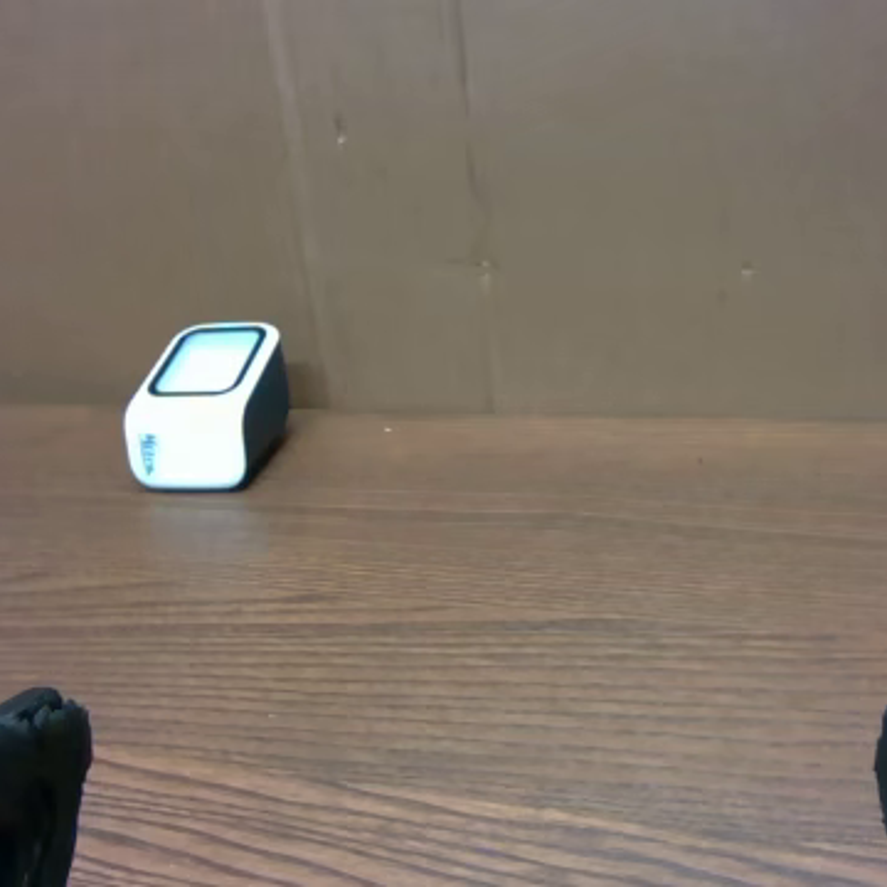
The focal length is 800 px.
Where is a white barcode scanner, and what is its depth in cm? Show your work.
Location: (213, 402)
Edges: (129, 406), (287, 406)
Size in pixels = 287 − 129 = 158 px
Actual size ≈ 11.1 cm
Depth = focal length × actual size ÷ size in pixels = 800 × 11.1 ÷ 158 = 56.2 cm
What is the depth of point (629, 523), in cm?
48.8
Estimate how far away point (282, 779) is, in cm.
32.8
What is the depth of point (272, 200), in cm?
63.3
